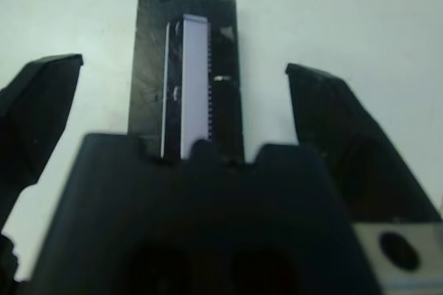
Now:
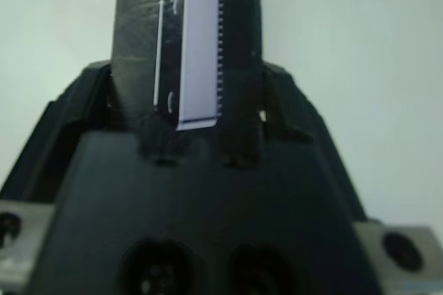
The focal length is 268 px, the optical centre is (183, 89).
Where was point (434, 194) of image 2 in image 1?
[418, 110]
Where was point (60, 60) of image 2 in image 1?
[92, 84]
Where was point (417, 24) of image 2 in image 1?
out of view
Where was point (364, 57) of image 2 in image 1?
[349, 0]
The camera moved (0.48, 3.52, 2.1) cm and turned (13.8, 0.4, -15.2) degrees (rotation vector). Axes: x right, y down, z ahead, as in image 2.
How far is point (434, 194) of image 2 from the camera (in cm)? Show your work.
Match in image 1: (418, 110)
Lens distortion: too large to triangulate
Estimated depth ≈ 12.9 cm
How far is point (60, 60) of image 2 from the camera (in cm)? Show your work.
Match in image 1: (92, 84)
Lens distortion: small
Without the rotation = (92, 84) rotated by (-13.8, -0.4, 15.2) degrees = (85, 124)
Shift in y = 124 - 60 = 64 px
Pixels from centre = 124 - 89 = 35 px
Depth = (focal length * move down - pixels from centre * move ahead) / shift = (268 * 3.52 - 35 * 2.1) / 64 = (943.36 - 73.5) / 64 = 869.86 / 64 = 13.6 cm
